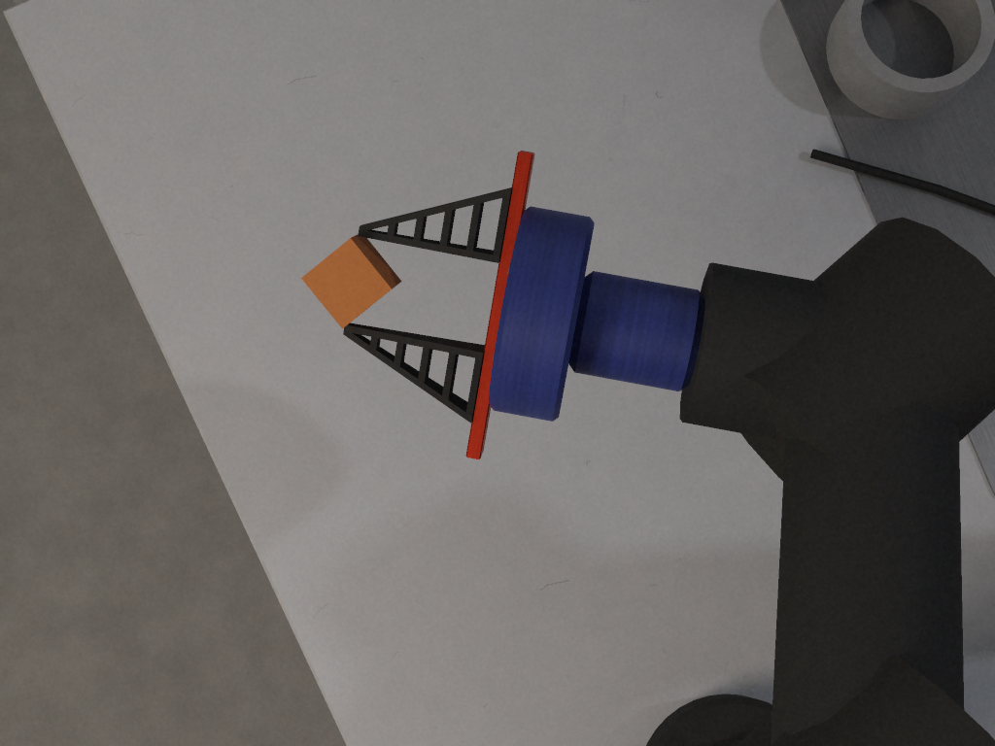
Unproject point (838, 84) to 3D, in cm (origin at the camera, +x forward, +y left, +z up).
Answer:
(89.7, -22.3, 18.9)

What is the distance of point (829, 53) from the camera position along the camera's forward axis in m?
0.895

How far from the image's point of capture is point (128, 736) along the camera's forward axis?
148.6 centimetres

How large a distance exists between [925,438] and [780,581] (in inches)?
2.90

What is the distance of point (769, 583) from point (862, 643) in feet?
1.279

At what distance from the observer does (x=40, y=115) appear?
160.3cm

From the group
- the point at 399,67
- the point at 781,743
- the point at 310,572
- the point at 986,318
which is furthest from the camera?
the point at 399,67

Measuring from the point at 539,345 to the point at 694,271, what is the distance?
1.270 feet

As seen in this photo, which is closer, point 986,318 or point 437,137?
point 986,318

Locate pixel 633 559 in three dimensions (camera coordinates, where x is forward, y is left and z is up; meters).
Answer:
(0.844, -0.083, -0.115)

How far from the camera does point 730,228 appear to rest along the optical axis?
2.894 feet

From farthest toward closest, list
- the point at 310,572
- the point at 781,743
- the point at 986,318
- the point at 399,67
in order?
1. the point at 399,67
2. the point at 310,572
3. the point at 986,318
4. the point at 781,743

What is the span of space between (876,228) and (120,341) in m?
1.167

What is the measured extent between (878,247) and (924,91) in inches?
14.30

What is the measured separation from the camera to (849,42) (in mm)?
855

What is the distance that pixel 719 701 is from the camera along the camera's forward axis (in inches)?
31.44

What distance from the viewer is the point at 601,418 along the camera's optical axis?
85.9 centimetres

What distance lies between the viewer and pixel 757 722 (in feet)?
2.609

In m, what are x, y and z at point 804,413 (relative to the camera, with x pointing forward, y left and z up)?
(0.496, -0.111, -0.015)

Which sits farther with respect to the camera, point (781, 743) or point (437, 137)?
point (437, 137)

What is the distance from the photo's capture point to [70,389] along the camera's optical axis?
154.9cm

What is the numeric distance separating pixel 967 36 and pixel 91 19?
0.567 meters

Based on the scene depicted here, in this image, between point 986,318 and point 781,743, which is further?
point 986,318
